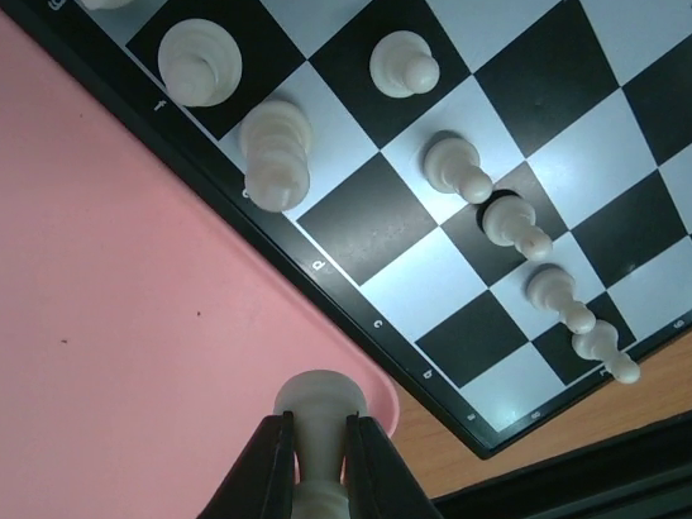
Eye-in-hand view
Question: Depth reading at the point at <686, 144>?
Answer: 6.1 inches

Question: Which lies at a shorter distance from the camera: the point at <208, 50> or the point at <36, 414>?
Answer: the point at <208, 50>

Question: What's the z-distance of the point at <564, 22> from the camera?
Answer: 5.2 inches

